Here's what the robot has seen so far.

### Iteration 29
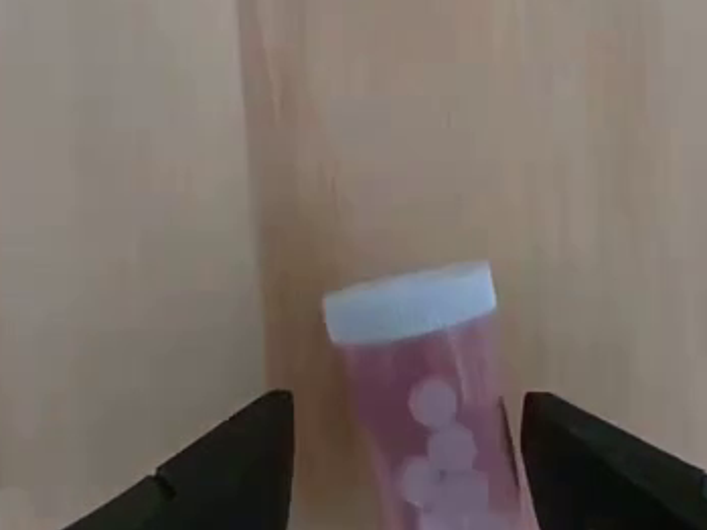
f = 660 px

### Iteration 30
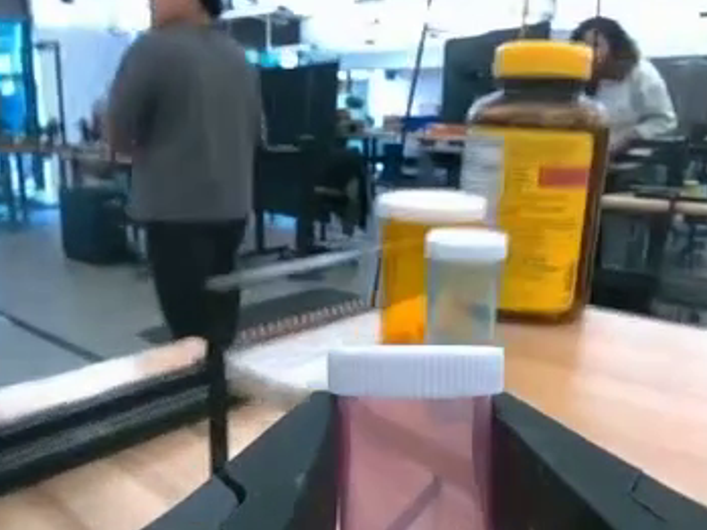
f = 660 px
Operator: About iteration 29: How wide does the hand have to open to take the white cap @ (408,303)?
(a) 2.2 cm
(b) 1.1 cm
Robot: (b) 1.1 cm
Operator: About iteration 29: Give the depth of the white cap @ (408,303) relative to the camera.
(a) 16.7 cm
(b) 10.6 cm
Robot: (b) 10.6 cm
